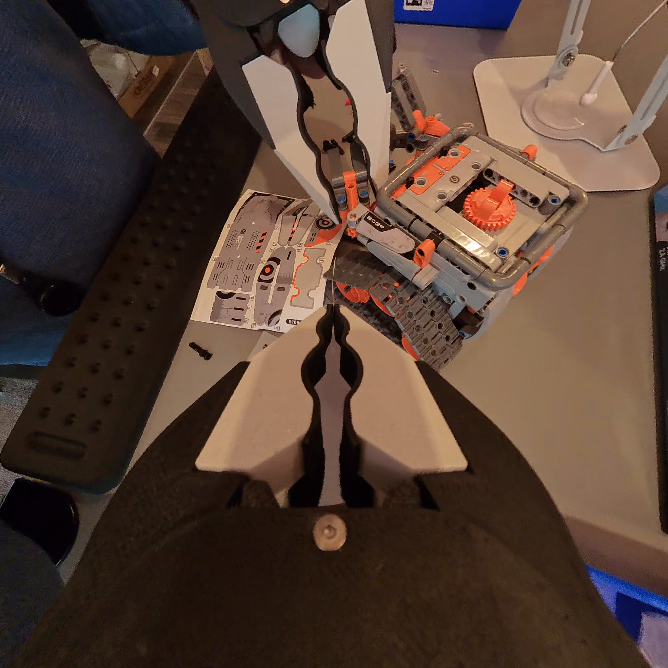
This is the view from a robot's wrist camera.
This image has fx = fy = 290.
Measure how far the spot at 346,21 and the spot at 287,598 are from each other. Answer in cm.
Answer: 22.1 centimeters
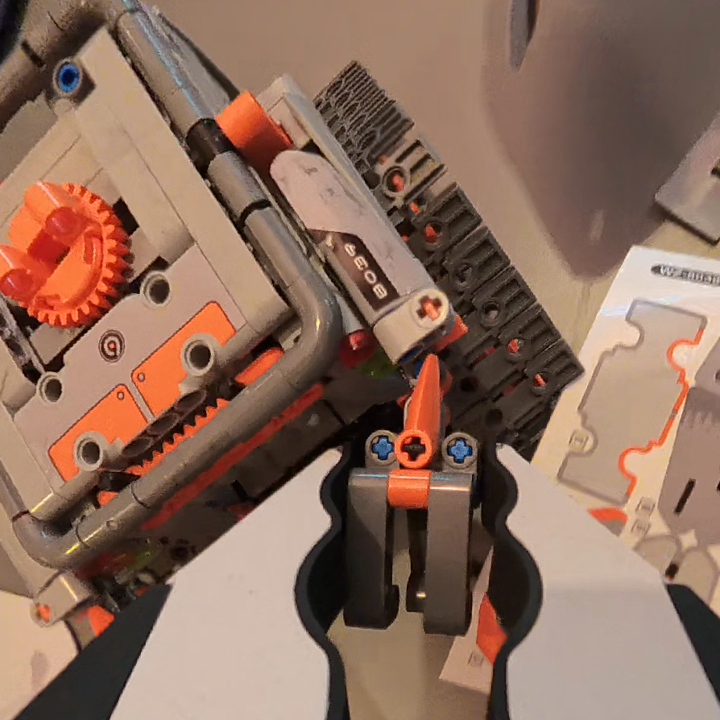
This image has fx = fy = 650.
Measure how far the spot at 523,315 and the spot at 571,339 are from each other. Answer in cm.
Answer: 5.5 centimeters
